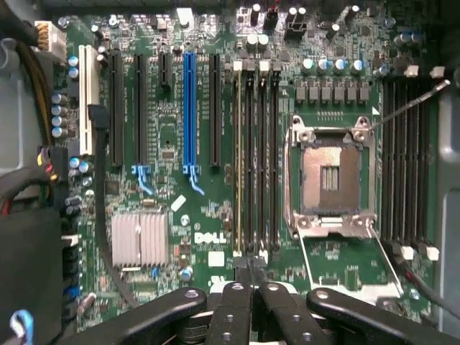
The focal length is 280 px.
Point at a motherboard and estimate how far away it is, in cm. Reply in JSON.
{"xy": [254, 158], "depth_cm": 23.6}
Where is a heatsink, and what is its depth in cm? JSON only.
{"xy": [139, 233], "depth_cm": 23.2}
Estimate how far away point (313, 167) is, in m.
0.23
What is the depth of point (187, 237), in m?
0.24
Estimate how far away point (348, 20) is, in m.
0.23
